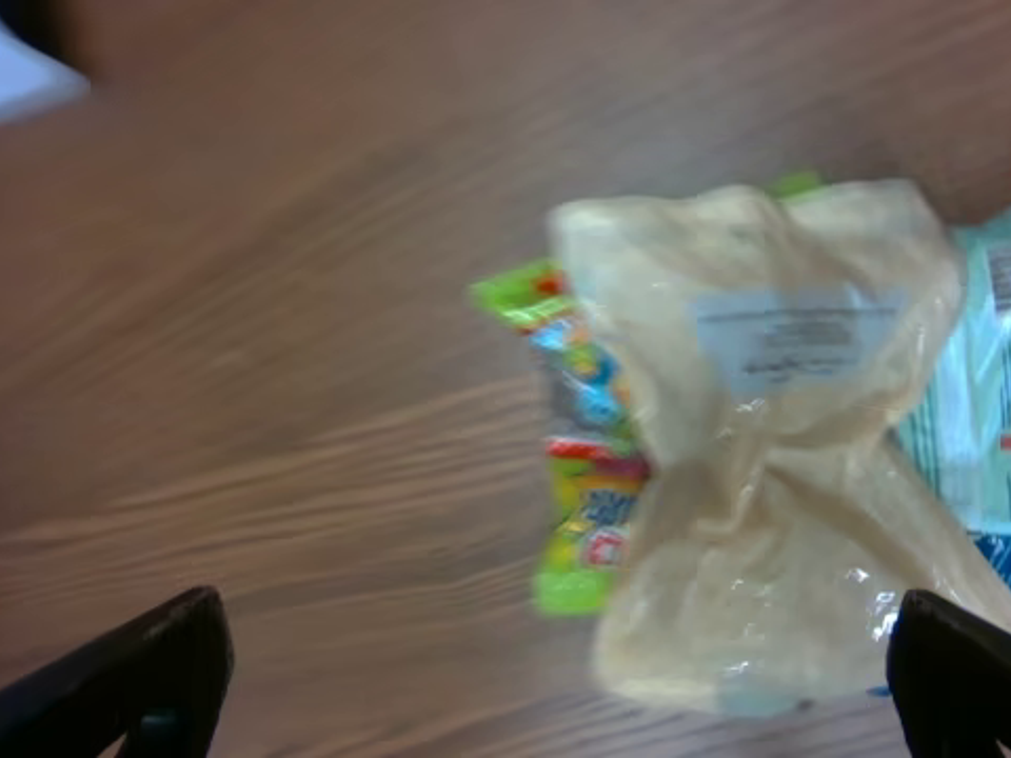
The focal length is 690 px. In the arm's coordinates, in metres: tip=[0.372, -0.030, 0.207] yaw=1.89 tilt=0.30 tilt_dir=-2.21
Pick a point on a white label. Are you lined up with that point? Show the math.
White label: pixel (780, 337)
Going straight down, the gripper lands at: (634, 391)
Gap right in the image ≈ 0.048 m
Gap up in the image ≈ 0.023 m
Image right, in the arm's axes = (cos(yaw), sin(yaw)) = (cos(1.89), sin(1.89)) = (-0.314, 0.949)
Image up, in the arm's axes = (-sin(yaw), cos(yaw)) = (-0.949, -0.314)
Move = gap right × image right + gap up × image up = 0.048 × (-0.314, 0.949) + 0.023 × (-0.949, -0.314) = (-0.037, 0.038) m
Goal = tip + move = (0.372, -0.030) + (-0.037, 0.038) = (0.335, 0.008) m
Length of the move = √((-0.037)² + 0.038²) = 0.053 m
Lined up (within 0.02 m)? 0.053 ≥ 0.02, so no
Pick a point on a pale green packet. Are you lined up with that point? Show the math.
Pale green packet: pixel (980, 434)
Going straight down, the gripper lands at: (634, 391)
Gap right in the image ≈ 0.124 m
Gap up in the image ≈ -0.014 m
Image right, in the arm's axes = (cos(yaw), sin(yaw)) = (cos(1.89), sin(1.89)) = (-0.314, 0.949)
Image up, in the arm's axes = (-sin(yaw), cos(yaw)) = (-0.949, -0.314)
Move = gap right × image right + gap up × image up = 0.124 × (-0.314, 0.949) + (-0.014) × (-0.949, -0.314) = (-0.026, 0.122) m
Goal = tip + move = (0.372, -0.030) + (-0.026, 0.122) = (0.346, 0.092) m
Length of the move = √((-0.026)² + 0.122²) = 0.125 m
Lined up (within 0.02 m)? 0.125 ≥ 0.02, so no
